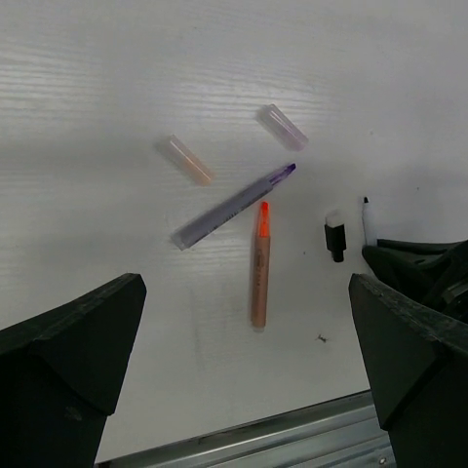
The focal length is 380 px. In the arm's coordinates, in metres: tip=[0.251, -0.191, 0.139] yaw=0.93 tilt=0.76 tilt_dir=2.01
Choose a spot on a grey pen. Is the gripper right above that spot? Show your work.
Grey pen: pixel (186, 236)
Where the gripper would land: (175, 222)
Offset right in the image ≈ 0.007 m
Offset up in the image ≈ -0.011 m
Image right, in the arm's axes = (cos(yaw), sin(yaw)) = (cos(0.93), sin(0.93)) = (0.598, 0.802)
Image up, in the arm's axes = (-sin(yaw), cos(yaw)) = (-0.802, 0.598)
Move = offset right × image right + offset up × image up = 0.007 × (0.598, 0.802) + (-0.011) × (-0.802, 0.598) = (0.013, -0.001) m
Target = tip + move = (0.251, -0.191) + (0.013, -0.001) = (0.264, -0.192) m
Length of the move = √(0.013² + (-0.001)²) = 0.013 m
Lined up (within 0.02 m)? 0.013 < 0.02, so yes
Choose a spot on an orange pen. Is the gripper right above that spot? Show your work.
Orange pen: pixel (262, 236)
Where the gripper would land: (175, 222)
Offset right in the image ≈ 0.064 m
Offset up in the image ≈ -0.016 m
Image right, in the arm's axes = (cos(yaw), sin(yaw)) = (cos(0.93), sin(0.93)) = (0.598, 0.802)
Image up, in the arm's axes = (-sin(yaw), cos(yaw)) = (-0.802, 0.598)
Move = offset right × image right + offset up × image up = 0.064 × (0.598, 0.802) + (-0.016) × (-0.802, 0.598) = (0.051, 0.042) m
Target = tip + move = (0.251, -0.191) + (0.051, 0.042) = (0.302, -0.149) m
Length of the move = √(0.051² + 0.042²) = 0.066 m
Lined up (within 0.02 m)? 0.066 ≥ 0.02, so no
